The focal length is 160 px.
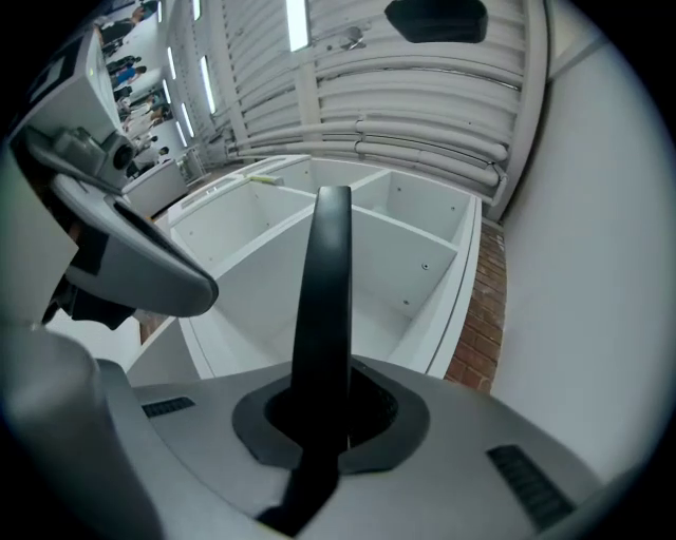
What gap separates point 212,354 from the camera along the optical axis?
0.446 ft

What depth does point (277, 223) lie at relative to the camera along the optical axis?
0.572 m

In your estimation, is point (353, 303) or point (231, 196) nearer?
point (353, 303)

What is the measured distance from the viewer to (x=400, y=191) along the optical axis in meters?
0.504

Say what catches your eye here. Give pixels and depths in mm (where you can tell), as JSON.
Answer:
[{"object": "brick wall", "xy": [481, 327], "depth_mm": 445}, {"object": "plain white wall", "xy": [602, 264]}]

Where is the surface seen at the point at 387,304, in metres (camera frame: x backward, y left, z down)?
(-0.431, -0.136, 0.093)

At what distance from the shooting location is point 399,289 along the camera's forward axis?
359mm

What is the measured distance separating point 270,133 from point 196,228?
1.897 metres

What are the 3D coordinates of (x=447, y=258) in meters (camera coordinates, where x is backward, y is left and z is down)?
(-0.232, -0.178, -0.020)

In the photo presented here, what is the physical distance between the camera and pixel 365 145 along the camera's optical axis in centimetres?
104.1

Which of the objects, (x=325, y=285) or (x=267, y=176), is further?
(x=267, y=176)

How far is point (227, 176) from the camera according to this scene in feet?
2.026

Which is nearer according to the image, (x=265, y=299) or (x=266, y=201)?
(x=265, y=299)

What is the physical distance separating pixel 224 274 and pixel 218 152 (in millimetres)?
4073

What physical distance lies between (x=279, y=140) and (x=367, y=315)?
2.267 m

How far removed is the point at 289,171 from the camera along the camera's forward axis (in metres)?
0.634

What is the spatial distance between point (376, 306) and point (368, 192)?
0.322 meters

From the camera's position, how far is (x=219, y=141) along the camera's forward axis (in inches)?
85.82
